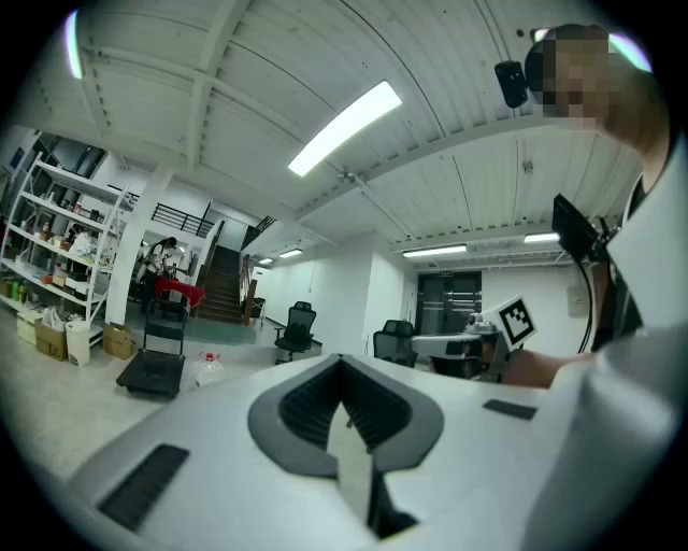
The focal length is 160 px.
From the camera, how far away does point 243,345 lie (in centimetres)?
234.4

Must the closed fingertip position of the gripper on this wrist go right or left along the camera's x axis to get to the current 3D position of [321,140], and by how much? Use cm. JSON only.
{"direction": "left", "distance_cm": 16.7}

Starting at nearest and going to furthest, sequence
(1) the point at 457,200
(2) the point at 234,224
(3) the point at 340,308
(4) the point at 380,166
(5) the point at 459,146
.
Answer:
(5) the point at 459,146, (4) the point at 380,166, (1) the point at 457,200, (3) the point at 340,308, (2) the point at 234,224

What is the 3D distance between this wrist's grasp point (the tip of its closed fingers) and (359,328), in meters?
2.939

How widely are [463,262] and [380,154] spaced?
3734mm

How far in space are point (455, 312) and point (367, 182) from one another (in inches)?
165.85

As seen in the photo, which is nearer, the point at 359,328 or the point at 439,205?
the point at 439,205

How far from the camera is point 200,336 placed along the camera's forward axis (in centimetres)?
212.9

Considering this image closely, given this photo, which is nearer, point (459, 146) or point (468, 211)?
point (459, 146)

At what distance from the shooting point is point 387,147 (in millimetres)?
1442

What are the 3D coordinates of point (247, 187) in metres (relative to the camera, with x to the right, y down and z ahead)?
(-1.587, -1.512, 2.341)

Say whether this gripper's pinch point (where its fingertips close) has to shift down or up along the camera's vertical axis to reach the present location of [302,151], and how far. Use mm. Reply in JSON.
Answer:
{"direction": "up", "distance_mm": 1200}

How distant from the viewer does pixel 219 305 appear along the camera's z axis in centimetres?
397.5

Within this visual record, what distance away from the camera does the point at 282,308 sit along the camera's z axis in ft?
17.012

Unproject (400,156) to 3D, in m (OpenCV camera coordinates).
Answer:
(0.653, -1.322, 1.491)

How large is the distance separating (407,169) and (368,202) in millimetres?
1000

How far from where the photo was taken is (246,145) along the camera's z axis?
5.094 feet

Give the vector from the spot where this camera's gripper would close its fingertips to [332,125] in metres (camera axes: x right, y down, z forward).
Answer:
(-0.072, -1.202, 0.858)

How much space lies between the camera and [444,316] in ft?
13.586

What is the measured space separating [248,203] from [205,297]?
3283mm

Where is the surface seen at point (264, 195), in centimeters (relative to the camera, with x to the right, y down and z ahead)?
(-135.3, -144.6, 256.0)

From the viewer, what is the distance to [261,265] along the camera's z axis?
6.531 meters

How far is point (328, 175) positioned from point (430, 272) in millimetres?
4239

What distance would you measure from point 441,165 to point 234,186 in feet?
9.835

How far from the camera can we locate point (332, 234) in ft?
12.200

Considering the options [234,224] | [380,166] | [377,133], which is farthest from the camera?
[234,224]

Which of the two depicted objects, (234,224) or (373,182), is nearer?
(373,182)
